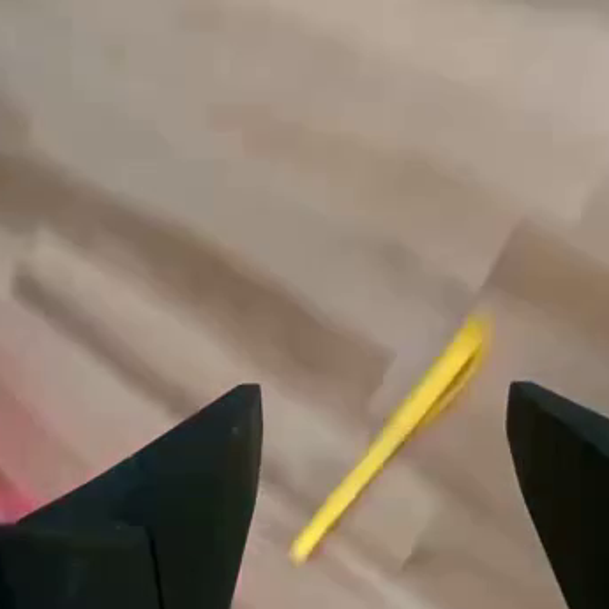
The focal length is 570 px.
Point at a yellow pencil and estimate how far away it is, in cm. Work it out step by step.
Position in the image: (406, 429)
Edge pixels: (299, 562), (488, 325)
Size in the image = sqrt((488 - 299)^2 + (562 - 325)^2) = 303 px
Actual size ≈ 14.1 cm
Depth = focal length * actual size / size in the image = 570 * 14.1 / 303 = 26.5 cm
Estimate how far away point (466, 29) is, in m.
0.28
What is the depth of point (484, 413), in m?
0.25
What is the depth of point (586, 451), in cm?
7.9
